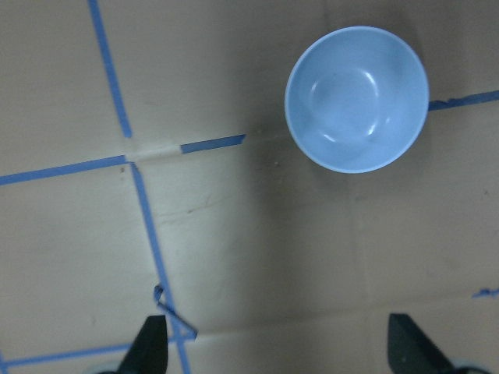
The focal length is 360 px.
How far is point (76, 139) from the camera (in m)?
0.405
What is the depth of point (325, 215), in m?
0.425
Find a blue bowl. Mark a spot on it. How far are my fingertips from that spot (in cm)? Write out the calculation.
Where the fingertips would meet: at (279, 317), depth: about 16.0 cm
Blue bowl: at (355, 100), depth: about 38.8 cm
Forward = object depth - fingertip depth = 38.8 - 16.0 = 22.8 cm
Right of the fingertips: about 9.9 cm
Down from the fingertips: about -15.1 cm
Distance = sqrt(forward^2 + right^2 + down^2) = sqrt(22.8^2 + 9.9^2 + (-15.1)^2) = 29.1 cm
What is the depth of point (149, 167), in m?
0.412
